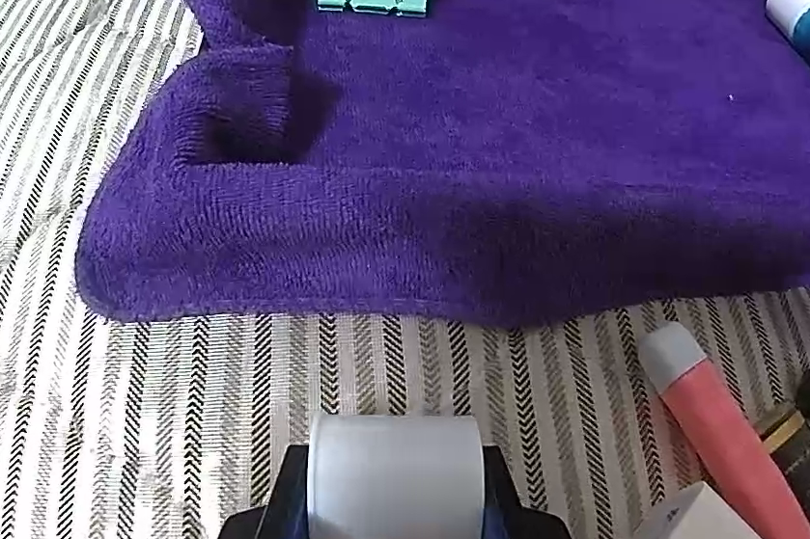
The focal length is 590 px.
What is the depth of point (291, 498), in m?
0.10
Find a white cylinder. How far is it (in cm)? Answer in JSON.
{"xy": [393, 489], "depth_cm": 9.9}
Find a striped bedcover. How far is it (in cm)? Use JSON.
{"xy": [23, 445], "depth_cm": 12.4}
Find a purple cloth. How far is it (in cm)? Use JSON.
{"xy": [597, 123], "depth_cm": 18.4}
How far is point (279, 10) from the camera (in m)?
0.18
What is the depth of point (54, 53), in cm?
19.7
